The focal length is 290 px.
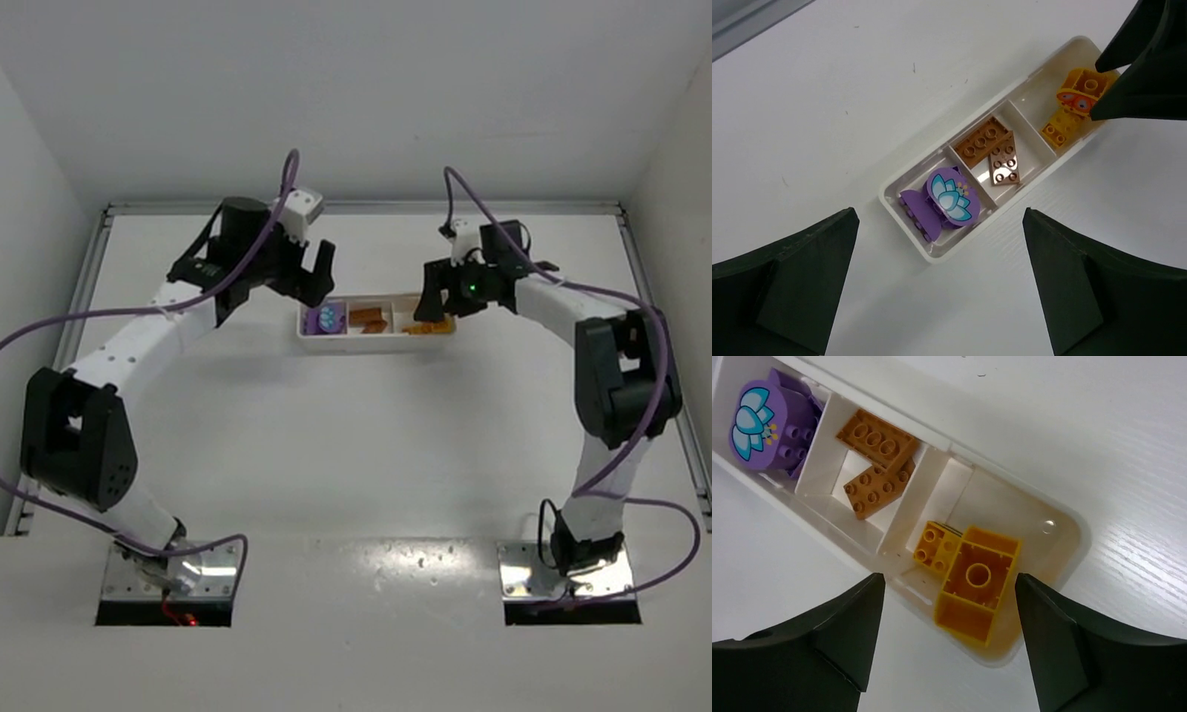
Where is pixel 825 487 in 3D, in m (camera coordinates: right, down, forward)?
(-0.110, -0.044, 0.249)

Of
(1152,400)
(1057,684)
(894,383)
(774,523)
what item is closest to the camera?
(1057,684)

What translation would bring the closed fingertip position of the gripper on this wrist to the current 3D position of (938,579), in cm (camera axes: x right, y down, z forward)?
(-1.0, 0.9, 6.5)

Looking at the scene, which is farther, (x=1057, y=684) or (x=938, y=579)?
(x=938, y=579)

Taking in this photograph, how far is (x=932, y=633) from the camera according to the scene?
24.0cm

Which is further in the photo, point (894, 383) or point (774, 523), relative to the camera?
point (774, 523)

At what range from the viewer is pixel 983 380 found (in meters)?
0.21

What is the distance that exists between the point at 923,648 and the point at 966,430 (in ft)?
0.58

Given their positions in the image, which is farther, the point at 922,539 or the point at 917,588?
the point at 922,539

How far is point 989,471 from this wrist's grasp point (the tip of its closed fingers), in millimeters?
61

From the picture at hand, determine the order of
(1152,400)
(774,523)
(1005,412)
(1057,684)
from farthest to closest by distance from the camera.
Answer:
(774,523), (1005,412), (1152,400), (1057,684)

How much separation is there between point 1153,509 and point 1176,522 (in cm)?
1.5

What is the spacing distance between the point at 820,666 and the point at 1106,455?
0.19m

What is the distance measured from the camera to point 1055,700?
3.74 inches

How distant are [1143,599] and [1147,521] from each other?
4.9cm

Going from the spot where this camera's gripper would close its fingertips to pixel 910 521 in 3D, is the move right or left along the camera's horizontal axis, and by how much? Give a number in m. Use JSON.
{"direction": "left", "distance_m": 0.030}

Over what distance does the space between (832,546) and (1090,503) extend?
0.560 ft

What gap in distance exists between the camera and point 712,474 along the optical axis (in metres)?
0.32

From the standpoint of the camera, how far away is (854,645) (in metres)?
0.10

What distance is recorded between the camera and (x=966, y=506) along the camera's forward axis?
0.22 meters

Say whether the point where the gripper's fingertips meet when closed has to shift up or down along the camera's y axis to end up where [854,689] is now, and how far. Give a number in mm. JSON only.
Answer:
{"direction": "down", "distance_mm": 33}

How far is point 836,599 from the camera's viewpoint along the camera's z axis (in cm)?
10.5

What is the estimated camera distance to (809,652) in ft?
0.23

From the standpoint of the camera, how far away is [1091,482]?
187 mm

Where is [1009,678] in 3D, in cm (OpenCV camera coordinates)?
(4.2, 10.6, 21.9)

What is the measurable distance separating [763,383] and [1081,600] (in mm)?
264

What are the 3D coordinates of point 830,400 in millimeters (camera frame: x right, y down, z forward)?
(-88, -98, 206)
